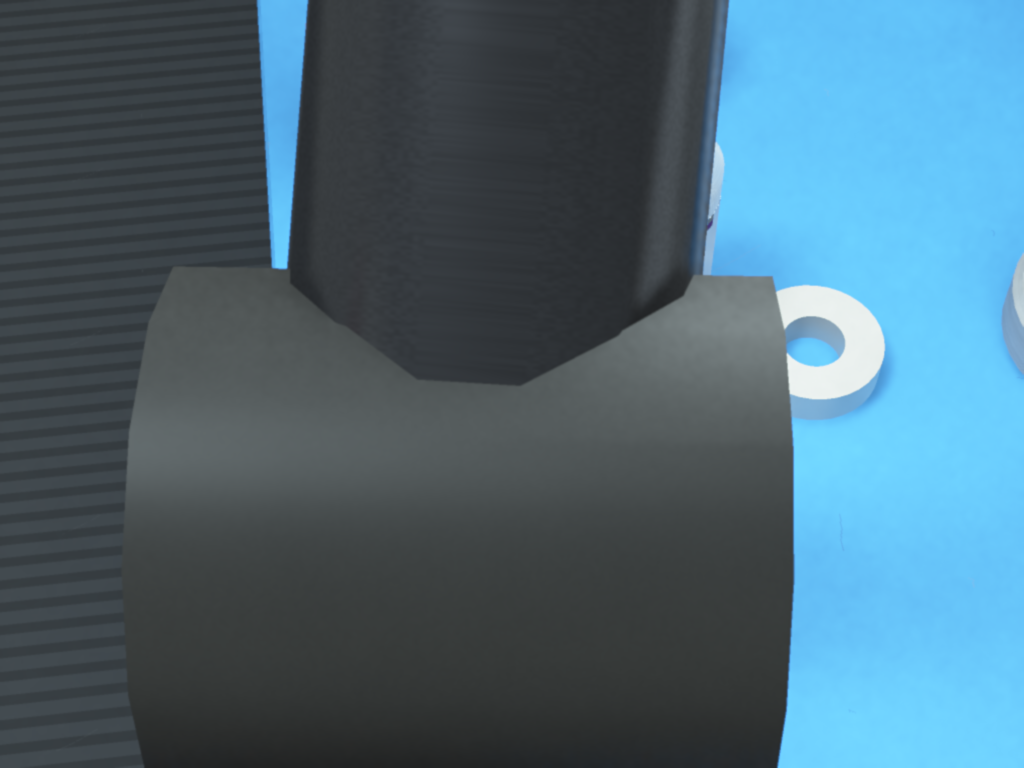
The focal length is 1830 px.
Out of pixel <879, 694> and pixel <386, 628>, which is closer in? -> pixel <386, 628>
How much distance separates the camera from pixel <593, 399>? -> 233 mm
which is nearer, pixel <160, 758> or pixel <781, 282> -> pixel <160, 758>
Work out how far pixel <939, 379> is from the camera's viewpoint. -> 936 mm
